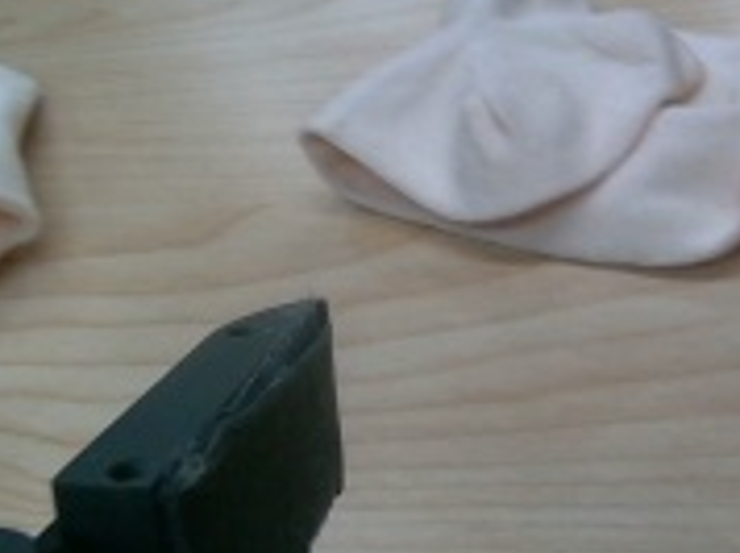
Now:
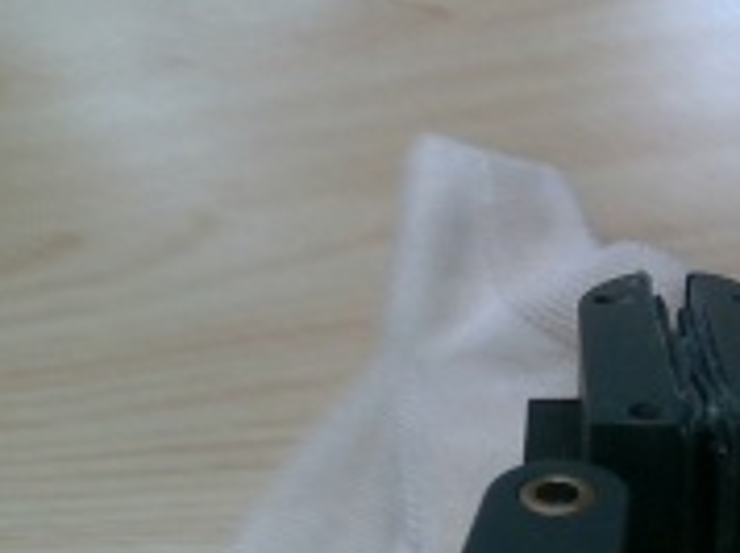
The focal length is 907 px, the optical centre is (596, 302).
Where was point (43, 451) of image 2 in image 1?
[204, 102]
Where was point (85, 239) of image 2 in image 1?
[245, 3]
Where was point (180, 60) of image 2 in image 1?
out of view
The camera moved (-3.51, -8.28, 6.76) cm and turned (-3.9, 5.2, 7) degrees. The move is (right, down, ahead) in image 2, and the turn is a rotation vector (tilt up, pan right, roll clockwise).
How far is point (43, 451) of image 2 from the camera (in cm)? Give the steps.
In image 1: (204, 102)
Lens distortion: small
Corrected for the turn = (204, 102) rotated by (3.9, -5.2, -7) degrees = (68, 83)
Shift in y = 83 - 451 = -368 px
Pixels from centre = 83 - 302 = -219 px
Depth = (focal length * move down - pixels from centre * move ahead) / shift = (907 * (-8.28) - (-219) * 6.76) / (-368) = (-7509.96 - (-1480.44)) / (-368) = -6029.52 / (-368) = 16.4 cm
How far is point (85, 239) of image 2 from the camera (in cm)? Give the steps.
In image 1: (245, 3)
Lens distortion: small
Corrected for the turn = (245, 3) rotated by (3.9, -5.2, -7) degrees = (96, -28)
Shift in y = -28 - 239 = -267 px
Pixels from centre = -28 - 302 = -330 px
Depth = (focal length * move down - pixels from centre * move ahead) / shift = (907 * (-8.28) - (-330) * 6.76) / (-267) = (-7509.96 - (-2230.8)) / (-267) = -5279.16 / (-267) = 19.8 cm
